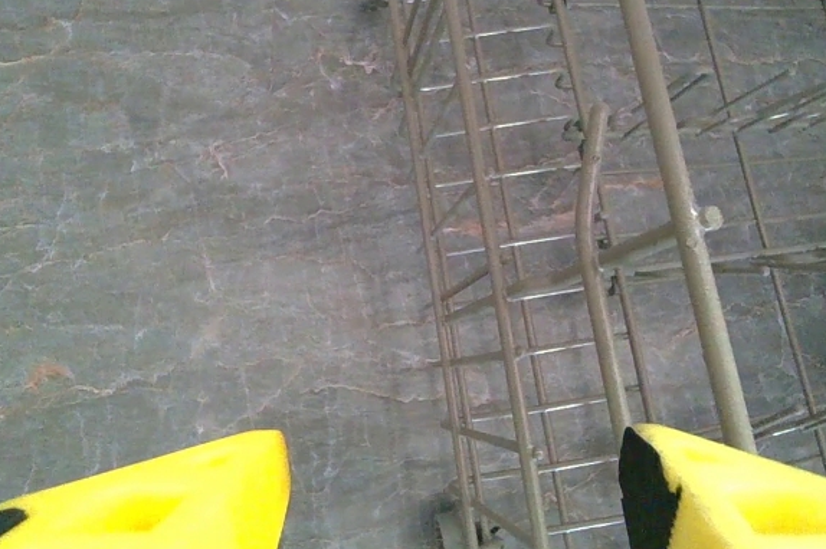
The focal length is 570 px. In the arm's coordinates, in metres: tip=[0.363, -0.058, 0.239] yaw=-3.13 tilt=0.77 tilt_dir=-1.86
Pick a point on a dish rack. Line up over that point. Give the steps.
Dish rack: pixel (728, 124)
Where the gripper would land: (342, 425)
Error right in the picture ≈ 0.272 m
Error up in the picture ≈ 0.209 m
Picture right, in the arm's axes = (cos(yaw), sin(yaw)) = (cos(-3.13), sin(-3.13)) = (-1.000, -0.012)
Picture up, in the arm's axes = (-sin(yaw), cos(yaw)) = (0.012, -1.000)
Move = error right × picture right + error up × picture up = 0.272 × (-1.000, -0.012) + 0.209 × (0.012, -1.000) = (-0.269, -0.212) m
Target = tip + move = (0.363, -0.058) + (-0.269, -0.212) = (0.094, -0.270) m
Length of the move = √((-0.269)² + (-0.212)²) = 0.342 m
Lined up already (within 0.02 m)? 0.342 ≥ 0.02, so no
